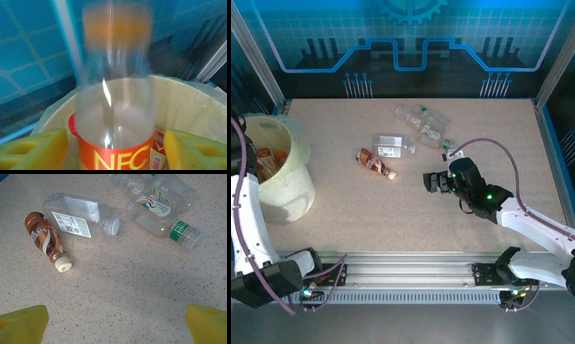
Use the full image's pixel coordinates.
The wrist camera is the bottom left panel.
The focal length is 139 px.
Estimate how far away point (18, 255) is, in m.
0.351
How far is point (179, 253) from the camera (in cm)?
28.9
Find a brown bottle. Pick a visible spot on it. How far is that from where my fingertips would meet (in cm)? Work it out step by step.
Where the fingertips would meet: at (116, 311), depth ≈ 9.3 cm
Brown bottle: at (44, 238), depth ≈ 29.6 cm
Forward = object depth - fingertip depth = 29.6 - 9.3 = 20.3 cm
Right of the fingertips ≈ -15.1 cm
Down from the fingertips ≈ -8.3 cm
Total distance = √(forward² + right² + down²) = √(20.3² + (-15.1)² + (-8.3)²) = 26.6 cm
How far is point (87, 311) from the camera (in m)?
0.258
